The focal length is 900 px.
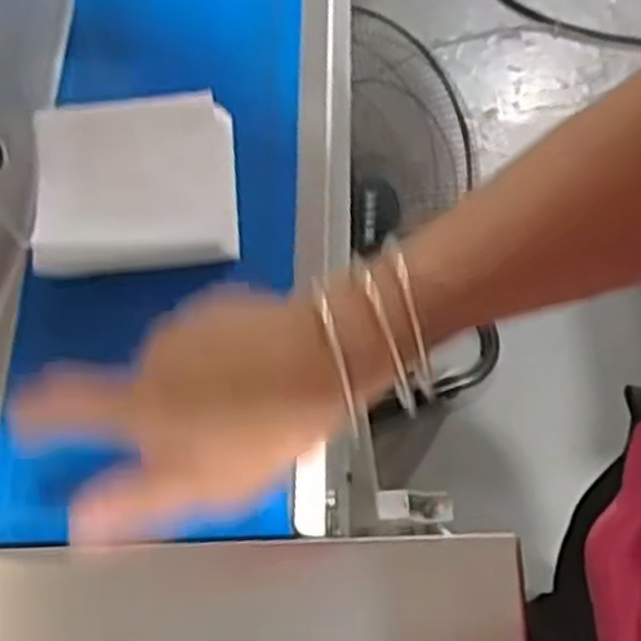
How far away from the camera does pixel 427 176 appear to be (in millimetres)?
1151

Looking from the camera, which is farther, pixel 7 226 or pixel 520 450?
pixel 520 450

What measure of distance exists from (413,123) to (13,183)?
0.717 metres

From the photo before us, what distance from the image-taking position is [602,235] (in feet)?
1.164

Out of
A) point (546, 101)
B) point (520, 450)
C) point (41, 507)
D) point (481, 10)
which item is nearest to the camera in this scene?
point (41, 507)

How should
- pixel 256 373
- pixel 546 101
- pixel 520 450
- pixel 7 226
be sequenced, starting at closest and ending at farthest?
pixel 256 373
pixel 7 226
pixel 520 450
pixel 546 101

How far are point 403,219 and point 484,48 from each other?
666mm

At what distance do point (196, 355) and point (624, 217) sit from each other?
0.177 metres

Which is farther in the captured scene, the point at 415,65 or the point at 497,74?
the point at 497,74

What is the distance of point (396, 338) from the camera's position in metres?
0.345

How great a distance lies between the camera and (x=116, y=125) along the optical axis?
527 millimetres

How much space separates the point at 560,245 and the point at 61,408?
211 millimetres

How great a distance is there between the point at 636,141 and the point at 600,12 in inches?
60.07

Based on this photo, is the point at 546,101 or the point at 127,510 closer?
the point at 127,510

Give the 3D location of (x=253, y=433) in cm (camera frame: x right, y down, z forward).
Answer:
(-2.5, 4.3, 33.9)

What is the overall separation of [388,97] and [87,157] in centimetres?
68.3

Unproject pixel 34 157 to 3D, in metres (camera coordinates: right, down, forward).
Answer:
(-0.160, -0.091, 0.531)

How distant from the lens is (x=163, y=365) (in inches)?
13.80

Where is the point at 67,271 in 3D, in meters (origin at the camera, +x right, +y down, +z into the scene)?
(-0.137, -0.026, 0.509)

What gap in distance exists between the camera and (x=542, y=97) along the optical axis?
153.4 cm

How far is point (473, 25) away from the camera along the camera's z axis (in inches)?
67.29

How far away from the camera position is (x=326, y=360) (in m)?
0.336

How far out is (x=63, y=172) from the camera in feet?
1.692
